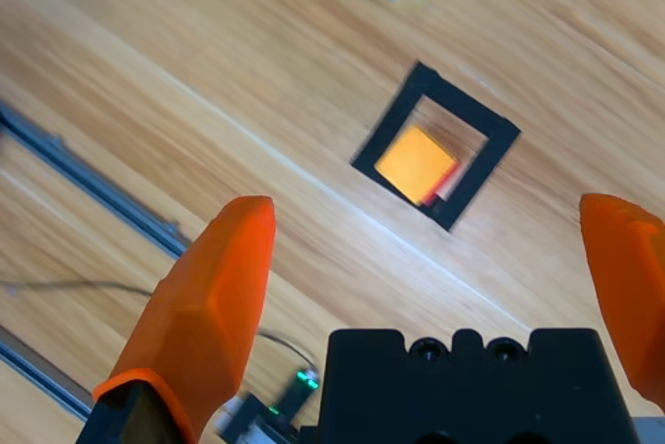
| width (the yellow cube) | 4.4 cm |
